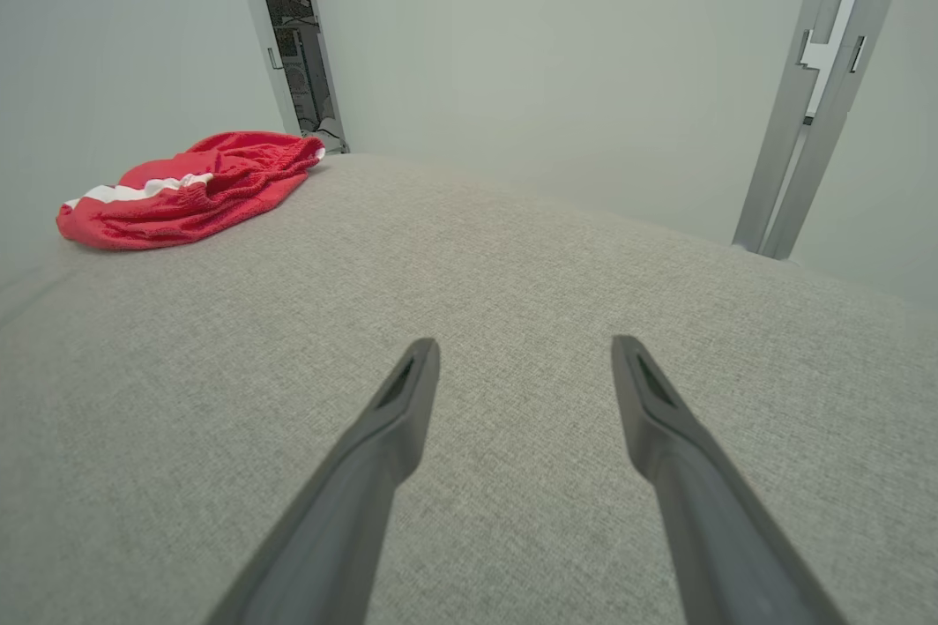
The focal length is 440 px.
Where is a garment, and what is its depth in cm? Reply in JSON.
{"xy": [185, 196], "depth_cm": 34.1}
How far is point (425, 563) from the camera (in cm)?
14.6
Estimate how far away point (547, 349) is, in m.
0.226
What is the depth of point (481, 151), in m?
0.863
